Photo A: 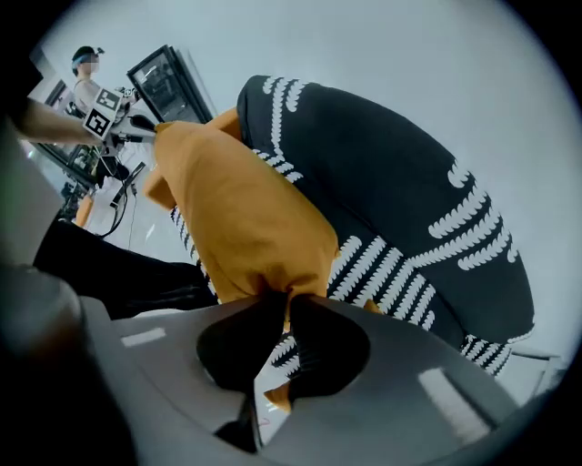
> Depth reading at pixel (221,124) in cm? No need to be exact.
roughly 46 centimeters
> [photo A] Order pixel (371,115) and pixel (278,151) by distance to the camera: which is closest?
pixel (371,115)
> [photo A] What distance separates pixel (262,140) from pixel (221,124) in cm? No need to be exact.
roughly 19 centimeters
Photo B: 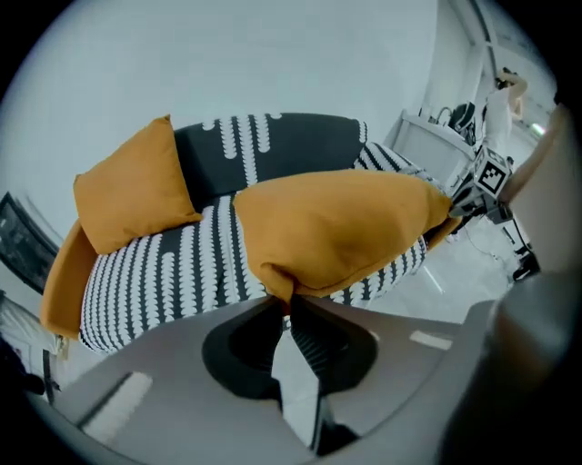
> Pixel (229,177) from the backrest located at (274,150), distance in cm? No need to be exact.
roughly 22 centimeters
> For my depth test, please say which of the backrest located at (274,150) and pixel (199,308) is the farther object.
the backrest located at (274,150)
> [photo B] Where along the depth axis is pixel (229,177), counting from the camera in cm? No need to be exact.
roughly 53 centimeters
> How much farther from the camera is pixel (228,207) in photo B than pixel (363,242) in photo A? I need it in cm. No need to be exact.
9 centimeters
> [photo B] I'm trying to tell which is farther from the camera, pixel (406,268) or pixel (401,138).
pixel (401,138)
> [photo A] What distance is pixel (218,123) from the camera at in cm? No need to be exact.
roughly 45 centimeters
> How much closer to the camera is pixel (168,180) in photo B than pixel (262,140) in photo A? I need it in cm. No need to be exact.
20 centimeters
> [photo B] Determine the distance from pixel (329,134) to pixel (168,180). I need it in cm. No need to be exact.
roughly 69 centimeters
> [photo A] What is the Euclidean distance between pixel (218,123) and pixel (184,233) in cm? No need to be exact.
roughly 49 centimeters
